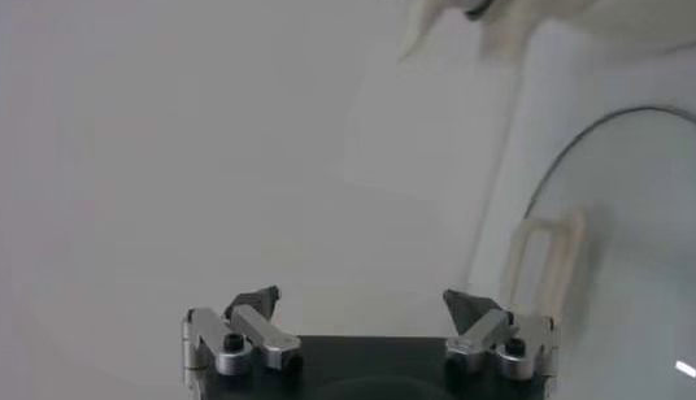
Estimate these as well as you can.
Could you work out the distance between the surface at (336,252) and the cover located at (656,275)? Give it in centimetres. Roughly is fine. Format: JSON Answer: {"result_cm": 41}
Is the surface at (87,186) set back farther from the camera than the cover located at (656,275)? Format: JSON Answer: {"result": true}
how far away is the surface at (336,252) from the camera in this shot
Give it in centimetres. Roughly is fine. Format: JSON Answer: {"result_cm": 62}
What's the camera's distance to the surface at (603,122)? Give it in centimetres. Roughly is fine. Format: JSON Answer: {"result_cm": 37}
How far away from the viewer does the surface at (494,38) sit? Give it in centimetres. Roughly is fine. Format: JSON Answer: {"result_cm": 29}
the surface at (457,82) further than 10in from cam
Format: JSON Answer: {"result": true}
